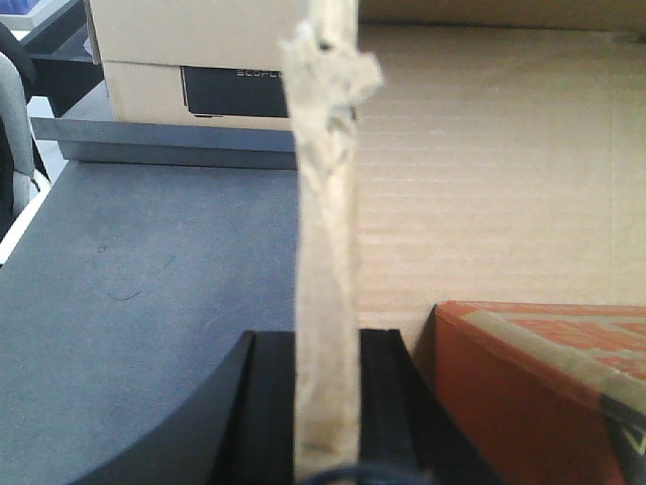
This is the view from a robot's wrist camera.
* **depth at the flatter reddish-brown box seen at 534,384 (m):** 0.155
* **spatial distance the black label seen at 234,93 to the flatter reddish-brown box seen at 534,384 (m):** 0.686
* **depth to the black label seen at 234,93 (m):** 0.769
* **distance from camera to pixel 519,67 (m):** 0.263
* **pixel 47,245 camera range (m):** 0.695
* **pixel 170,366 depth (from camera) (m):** 0.553
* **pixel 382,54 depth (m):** 0.255
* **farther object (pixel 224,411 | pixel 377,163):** pixel 377,163
